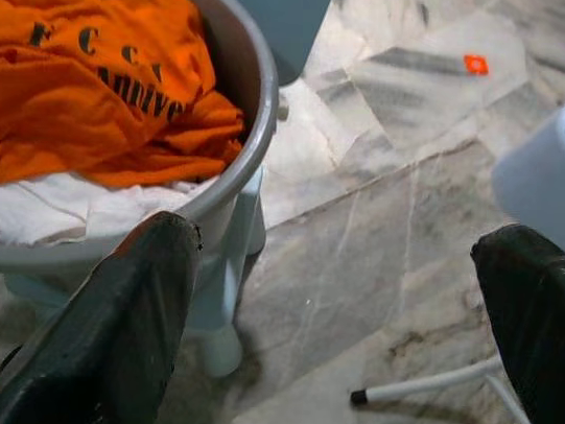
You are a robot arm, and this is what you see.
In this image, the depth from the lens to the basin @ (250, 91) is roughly 40.1 centimetres.
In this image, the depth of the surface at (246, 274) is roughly 87.5 centimetres.
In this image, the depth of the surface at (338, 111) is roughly 108.4 centimetres.
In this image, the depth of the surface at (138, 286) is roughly 6.8 centimetres.
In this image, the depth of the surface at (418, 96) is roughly 113.1 centimetres.
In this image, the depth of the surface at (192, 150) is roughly 36.3 centimetres.
